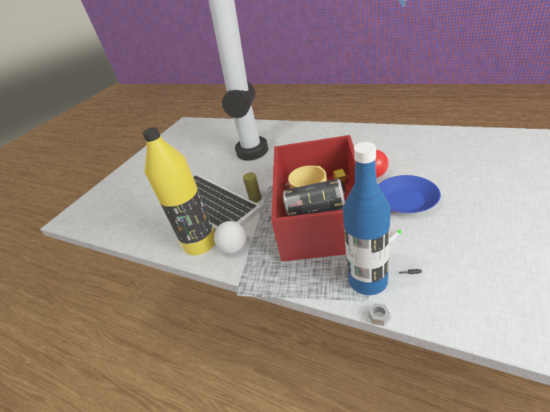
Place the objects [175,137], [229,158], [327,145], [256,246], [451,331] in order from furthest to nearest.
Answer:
[175,137], [229,158], [327,145], [256,246], [451,331]

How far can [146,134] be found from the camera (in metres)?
0.66

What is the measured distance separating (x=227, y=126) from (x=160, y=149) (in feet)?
2.34

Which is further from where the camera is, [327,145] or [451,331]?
[327,145]

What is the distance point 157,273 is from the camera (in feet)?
6.53

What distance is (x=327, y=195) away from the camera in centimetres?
70.2

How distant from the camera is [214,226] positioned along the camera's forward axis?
34.36 inches

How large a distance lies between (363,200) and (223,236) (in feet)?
1.14

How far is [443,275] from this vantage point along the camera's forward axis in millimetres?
661

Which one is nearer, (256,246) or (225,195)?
(256,246)

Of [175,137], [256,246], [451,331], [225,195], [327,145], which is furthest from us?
[175,137]

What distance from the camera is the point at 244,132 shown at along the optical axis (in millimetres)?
1075

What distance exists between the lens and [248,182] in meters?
0.90

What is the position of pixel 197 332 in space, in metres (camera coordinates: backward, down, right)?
(-1.640, 0.603, -0.370)

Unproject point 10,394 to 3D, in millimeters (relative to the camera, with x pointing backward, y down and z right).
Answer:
(-1566, 861, -1211)

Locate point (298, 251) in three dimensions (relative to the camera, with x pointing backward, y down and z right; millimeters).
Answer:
(-739, 97, 49)

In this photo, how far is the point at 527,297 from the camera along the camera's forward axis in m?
0.60

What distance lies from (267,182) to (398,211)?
383 mm

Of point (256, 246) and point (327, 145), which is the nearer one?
point (256, 246)

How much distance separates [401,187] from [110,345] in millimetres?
1557

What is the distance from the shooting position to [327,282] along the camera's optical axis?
2.281 ft

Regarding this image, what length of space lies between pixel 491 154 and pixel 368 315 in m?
0.60

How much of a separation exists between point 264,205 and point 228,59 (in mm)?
412
